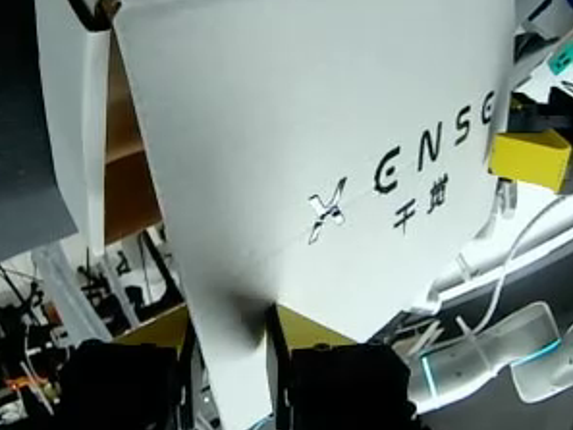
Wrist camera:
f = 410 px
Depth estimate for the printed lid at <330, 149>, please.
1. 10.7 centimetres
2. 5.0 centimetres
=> 1
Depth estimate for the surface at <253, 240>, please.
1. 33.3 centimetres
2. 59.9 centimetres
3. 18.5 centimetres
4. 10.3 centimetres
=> 4
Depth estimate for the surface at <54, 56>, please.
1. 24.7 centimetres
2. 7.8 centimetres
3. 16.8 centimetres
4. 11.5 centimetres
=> 2
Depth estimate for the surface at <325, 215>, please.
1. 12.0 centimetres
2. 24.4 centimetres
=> 1
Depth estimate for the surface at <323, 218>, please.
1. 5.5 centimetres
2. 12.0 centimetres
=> 2
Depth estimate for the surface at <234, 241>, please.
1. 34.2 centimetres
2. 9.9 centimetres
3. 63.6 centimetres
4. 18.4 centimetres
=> 2
